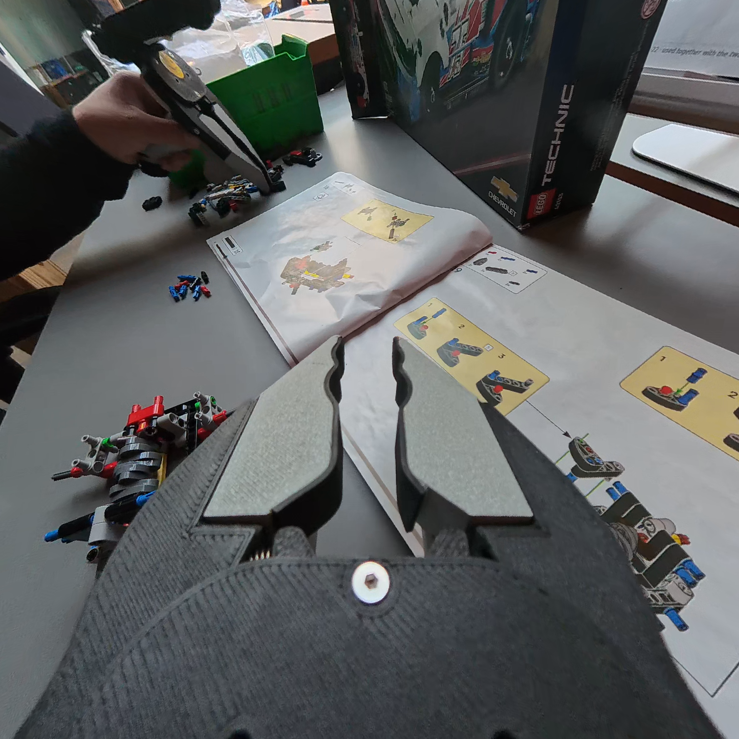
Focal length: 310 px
Guess how far the green bin near x=272, y=92 is from the lens.
A: 0.995 m B: 0.461 m C: 2.151 m
B
Guess how far the partly built assembly near x=136, y=452 is from the lens.
A: 0.508 m B: 0.304 m C: 0.109 m D: 0.182 m
D
Guess how far the open instruction booklet near x=360, y=259 is from the lens.
A: 0.176 m B: 0.428 m C: 0.274 m
C
Guess how far the spot at x=6, y=175 is from the lens.
A: 0.617 m B: 1.181 m C: 0.322 m
C
Guess how far the spot at x=704, y=670 is from the lens.
A: 0.105 m B: 0.444 m C: 0.215 m D: 0.916 m
A
Guess how far the spot at x=651, y=222 is from the lens.
A: 0.235 m B: 0.497 m
A
How far into the scene is the spot at x=201, y=142, counting from the camera?
A: 0.364 m B: 0.747 m
A
What's the depth to the spot at x=276, y=420?
A: 0.180 m B: 0.042 m C: 0.087 m D: 0.372 m
C
